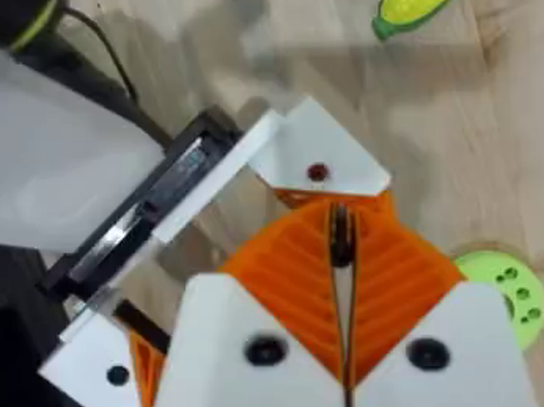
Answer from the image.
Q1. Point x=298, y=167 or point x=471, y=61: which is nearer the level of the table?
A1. point x=471, y=61

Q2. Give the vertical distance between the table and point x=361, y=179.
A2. 17.3 cm

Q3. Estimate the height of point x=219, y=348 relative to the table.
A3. 33.7 cm

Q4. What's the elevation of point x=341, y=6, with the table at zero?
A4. 0.0 cm

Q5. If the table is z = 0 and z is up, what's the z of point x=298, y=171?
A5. 17.6 cm

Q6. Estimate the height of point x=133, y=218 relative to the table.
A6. 19.6 cm

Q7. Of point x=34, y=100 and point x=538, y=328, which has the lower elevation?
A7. point x=538, y=328

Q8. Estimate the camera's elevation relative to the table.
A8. 42.3 cm

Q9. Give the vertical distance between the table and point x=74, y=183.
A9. 22.2 cm

